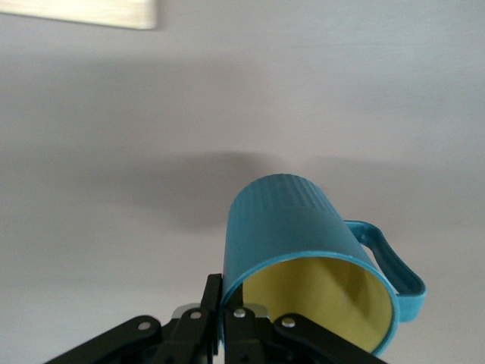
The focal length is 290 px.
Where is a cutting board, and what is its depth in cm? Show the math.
Location: (137, 14)
Opposite edges: (19, 14), (155, 14)
Size in pixels = 155 - 19 = 136 px
True size ~ 10.5 cm
Depth = focal length * true size / size in pixels = 290 * 10.5 / 136 = 22.4 cm
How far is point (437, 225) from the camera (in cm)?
30.4
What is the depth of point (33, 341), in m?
0.382
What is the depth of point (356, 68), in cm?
24.3
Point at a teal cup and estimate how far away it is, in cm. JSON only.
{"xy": [292, 274], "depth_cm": 20.5}
